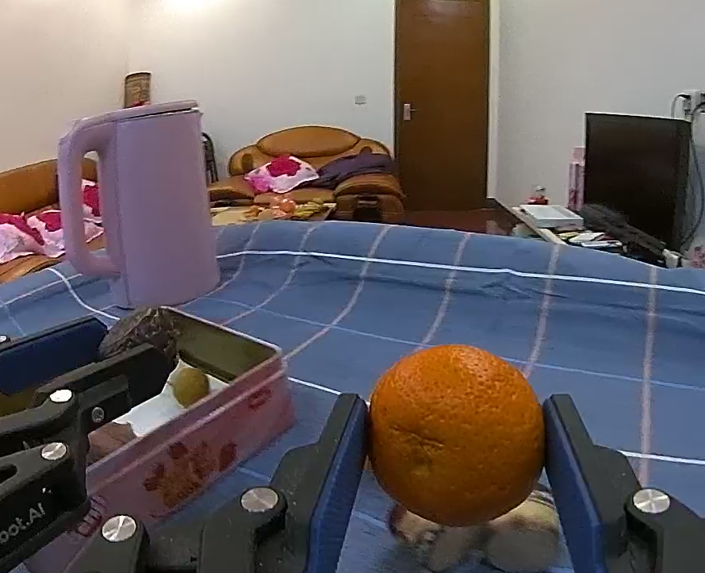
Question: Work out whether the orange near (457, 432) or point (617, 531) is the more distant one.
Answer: orange near (457, 432)

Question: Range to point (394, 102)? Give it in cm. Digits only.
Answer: 418.3

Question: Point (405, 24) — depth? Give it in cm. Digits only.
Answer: 394.9

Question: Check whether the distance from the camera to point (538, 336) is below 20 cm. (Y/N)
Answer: N.

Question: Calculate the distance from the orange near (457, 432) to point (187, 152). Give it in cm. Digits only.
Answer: 47.8

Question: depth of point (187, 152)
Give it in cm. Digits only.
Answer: 49.6

